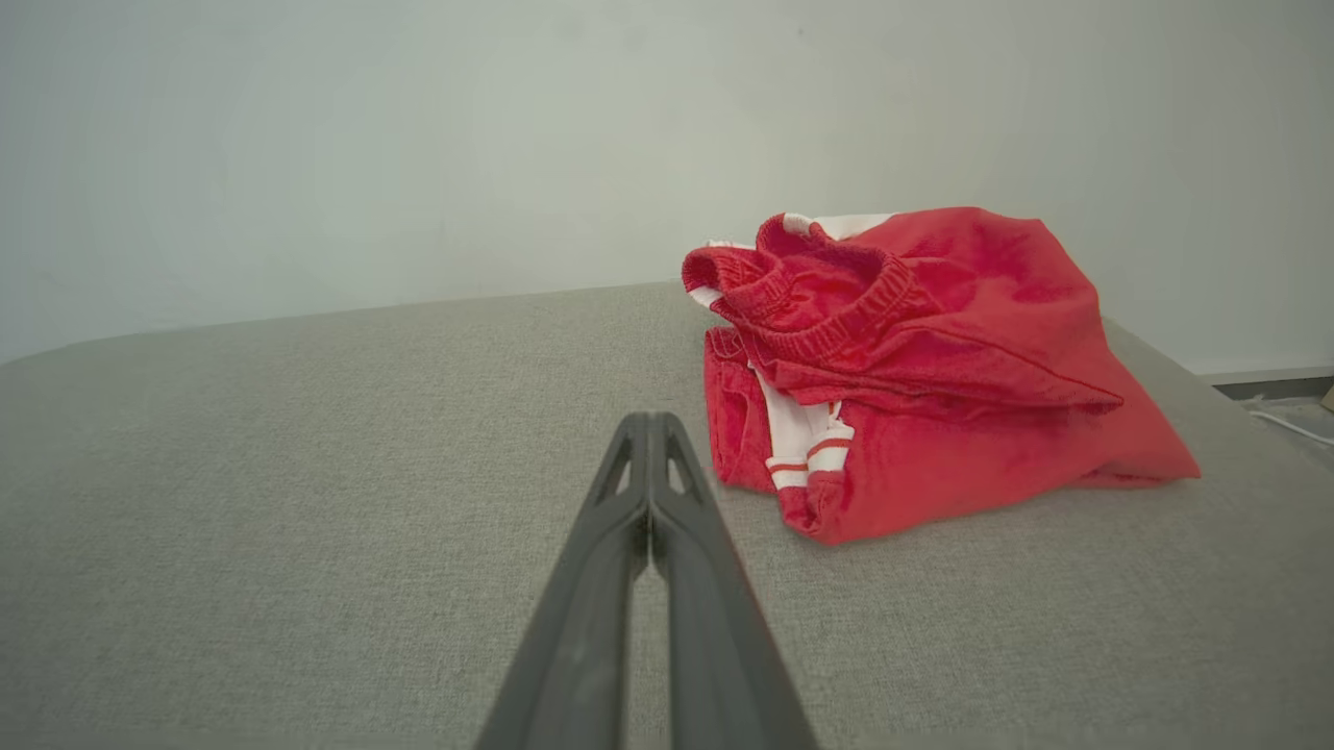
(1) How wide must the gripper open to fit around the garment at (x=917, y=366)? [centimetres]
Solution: 18.5
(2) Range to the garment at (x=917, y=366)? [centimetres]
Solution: 22.4
